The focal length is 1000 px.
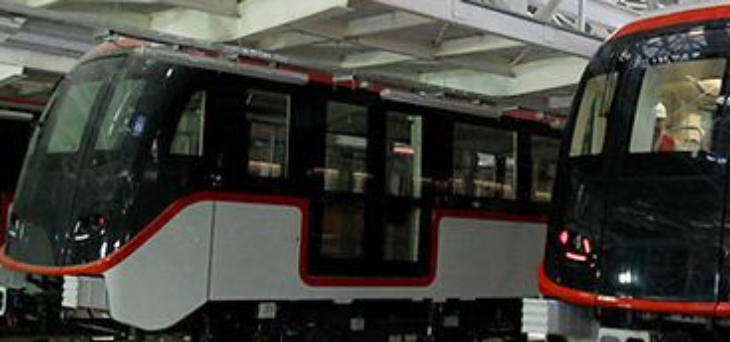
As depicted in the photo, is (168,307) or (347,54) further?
(347,54)

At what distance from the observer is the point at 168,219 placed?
7.77 metres

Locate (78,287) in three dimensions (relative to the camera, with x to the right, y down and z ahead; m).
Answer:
(-2.09, 0.87, 7.83)

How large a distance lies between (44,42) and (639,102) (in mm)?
7239

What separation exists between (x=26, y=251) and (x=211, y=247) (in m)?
1.65

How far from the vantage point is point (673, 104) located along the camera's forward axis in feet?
19.9

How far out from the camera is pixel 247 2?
31.7 ft

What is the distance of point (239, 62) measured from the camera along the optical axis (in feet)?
27.0

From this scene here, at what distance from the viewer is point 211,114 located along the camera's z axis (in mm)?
8067

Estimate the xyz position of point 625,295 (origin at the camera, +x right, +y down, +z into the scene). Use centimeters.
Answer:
(155, 74, 577)

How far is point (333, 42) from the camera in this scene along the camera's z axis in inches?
443

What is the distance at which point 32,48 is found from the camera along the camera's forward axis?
11.5 meters

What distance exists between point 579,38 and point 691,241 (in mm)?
3800

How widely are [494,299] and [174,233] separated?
3.64 meters

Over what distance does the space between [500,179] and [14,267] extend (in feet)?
14.5

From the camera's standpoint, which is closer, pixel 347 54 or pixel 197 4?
pixel 197 4

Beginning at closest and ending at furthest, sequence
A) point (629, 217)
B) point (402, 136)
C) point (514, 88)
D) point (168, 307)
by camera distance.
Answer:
point (629, 217)
point (168, 307)
point (402, 136)
point (514, 88)

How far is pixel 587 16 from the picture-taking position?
1227 cm

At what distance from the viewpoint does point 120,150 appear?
792cm

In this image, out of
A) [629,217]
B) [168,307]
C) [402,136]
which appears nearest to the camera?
[629,217]

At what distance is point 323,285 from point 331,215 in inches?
23.4

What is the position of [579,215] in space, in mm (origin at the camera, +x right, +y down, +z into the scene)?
(1368, 285, 6234)

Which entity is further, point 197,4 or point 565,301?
point 197,4
